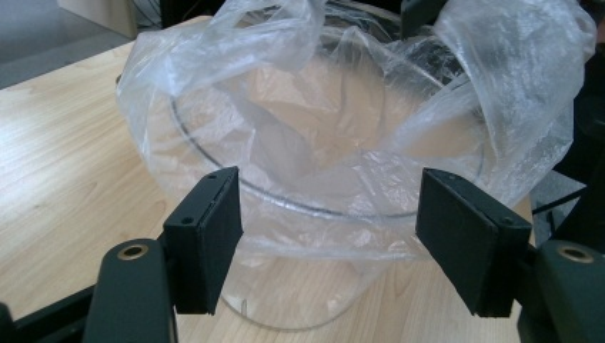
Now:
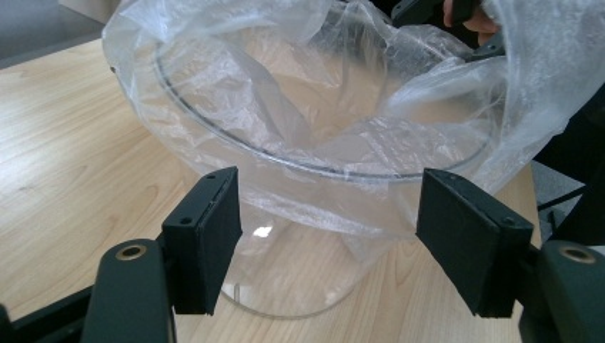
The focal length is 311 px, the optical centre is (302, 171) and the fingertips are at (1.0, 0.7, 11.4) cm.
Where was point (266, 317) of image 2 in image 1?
[271, 330]
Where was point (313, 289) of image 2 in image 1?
[316, 301]
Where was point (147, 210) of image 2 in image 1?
[156, 226]
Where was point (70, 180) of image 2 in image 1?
[82, 197]
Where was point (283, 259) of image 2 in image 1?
[286, 272]
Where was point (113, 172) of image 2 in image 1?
[122, 188]
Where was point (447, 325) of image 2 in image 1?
[444, 334]
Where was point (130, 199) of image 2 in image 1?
[139, 215]
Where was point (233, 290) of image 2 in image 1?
[240, 305]
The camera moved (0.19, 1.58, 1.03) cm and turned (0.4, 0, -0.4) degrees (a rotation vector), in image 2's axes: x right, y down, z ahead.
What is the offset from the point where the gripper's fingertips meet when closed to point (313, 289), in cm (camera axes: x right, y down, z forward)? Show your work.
Match in image 1: (316, 301)
Lens distortion: small
Corrected for the turn = (316, 301) rotated by (-0.4, 0, 0.4) degrees = (315, 304)
Parallax in y = 304 - 289 = 15 px
Pixels from centre = 304 - 171 = 133 px
Depth = (focal length · move down - pixels from centre · move ahead) / parallax = (311 · 1.58 - 133 · 1.03) / 15 = (491.38 - 136.99) / 15 = 354.39 / 15 = 23.6 cm
Right of the camera = (x - centre x) · depth / focal length = (313 - 302) · 23.6 / 311 = 0.8 cm
Down from the camera = (y - centre y) · depth / focal length = (289 - 171) · 23.6 / 311 = 9.0 cm
From the fingertips = (right, down, depth) - fingertips = (0.8, 9.0, 23.6) - (1.0, 0.7, 11.4) = (-0.2, 8.3, 12.2) cm
Between the fingers? no
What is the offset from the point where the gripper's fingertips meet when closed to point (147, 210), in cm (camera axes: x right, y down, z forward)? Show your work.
Match in image 1: (156, 226)
Lens distortion: small
Corrected for the turn = (156, 226) rotated by (-0.4, 0, 0.4) degrees = (155, 227)
Parallax in y = 227 - 210 = 17 px
Pixels from centre = 227 - 171 = 56 px
Depth = (focal length · move down - pixels from centre · move ahead) / parallax = (311 · 1.58 - 56 · 1.03) / 17 = (491.38 - 57.68) / 17 = 433.7 / 17 = 25.5 cm
Right of the camera = (x - centre x) · depth / focal length = (147 - 302) · 25.5 / 311 = -12.7 cm
Down from the camera = (y - centre y) · depth / focal length = (210 - 171) · 25.5 / 311 = 3.2 cm
From the fingertips = (right, down, depth) - fingertips = (-12.7, 3.2, 25.5) - (1.0, 0.7, 11.4) = (-13.7, 2.5, 14.1) cm
Between the fingers? no
